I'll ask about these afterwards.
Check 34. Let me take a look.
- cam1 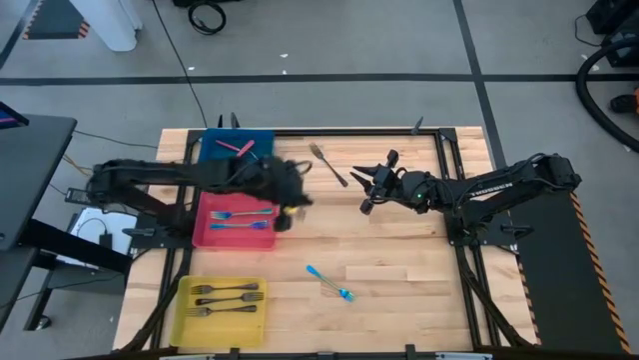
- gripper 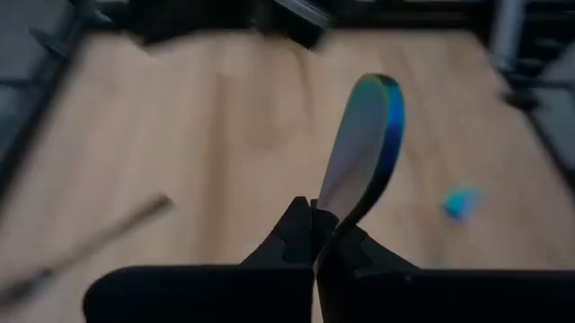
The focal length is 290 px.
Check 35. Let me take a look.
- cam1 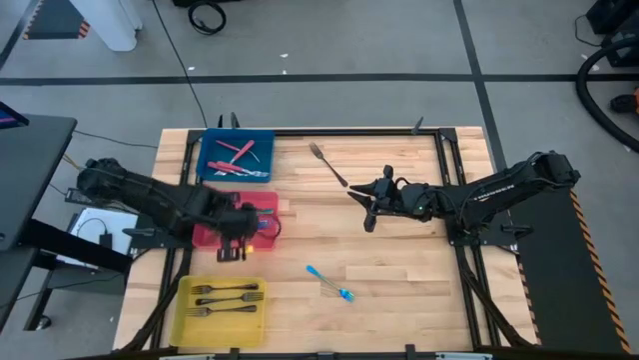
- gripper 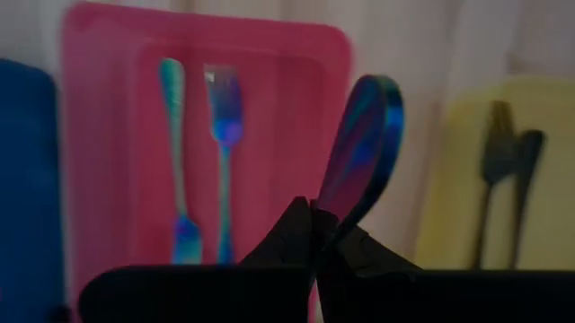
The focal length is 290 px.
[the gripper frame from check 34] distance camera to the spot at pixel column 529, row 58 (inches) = 23
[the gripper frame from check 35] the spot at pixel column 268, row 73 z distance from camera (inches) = 10
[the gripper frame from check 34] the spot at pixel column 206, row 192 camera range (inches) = 14
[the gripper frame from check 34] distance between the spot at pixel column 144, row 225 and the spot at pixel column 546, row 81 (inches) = 28
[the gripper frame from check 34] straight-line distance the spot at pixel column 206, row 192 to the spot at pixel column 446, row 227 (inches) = 12
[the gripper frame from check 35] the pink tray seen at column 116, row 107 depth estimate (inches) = 9
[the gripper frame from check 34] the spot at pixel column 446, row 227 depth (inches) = 14
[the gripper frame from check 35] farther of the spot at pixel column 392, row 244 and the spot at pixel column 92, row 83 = spot at pixel column 392, row 244
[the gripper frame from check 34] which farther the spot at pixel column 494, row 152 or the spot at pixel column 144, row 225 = spot at pixel column 494, row 152
